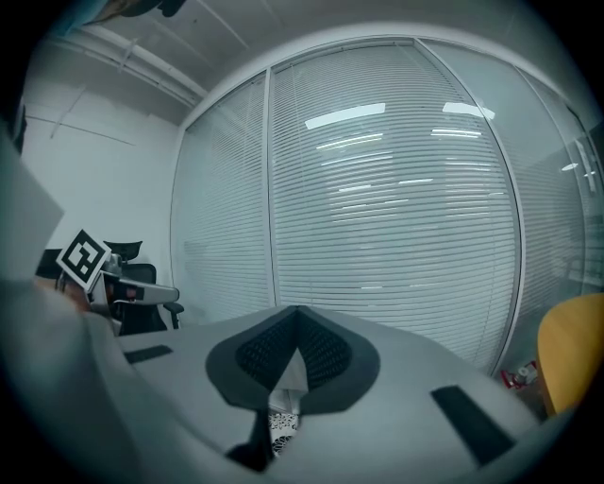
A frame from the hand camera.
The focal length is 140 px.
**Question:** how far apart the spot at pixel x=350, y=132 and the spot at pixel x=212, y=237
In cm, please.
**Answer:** The distance is about 88.7 centimetres.

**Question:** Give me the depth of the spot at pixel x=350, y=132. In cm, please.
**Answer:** Its depth is about 48.8 centimetres.

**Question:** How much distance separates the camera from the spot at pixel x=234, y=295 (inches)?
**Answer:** Roughly 27.4 inches from the viewpoint.

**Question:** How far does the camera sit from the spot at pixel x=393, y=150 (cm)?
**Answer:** That's 43.1 centimetres.

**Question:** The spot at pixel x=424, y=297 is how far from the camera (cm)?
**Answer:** Its depth is about 38.3 centimetres.

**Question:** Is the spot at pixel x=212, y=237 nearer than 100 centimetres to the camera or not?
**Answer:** Yes.

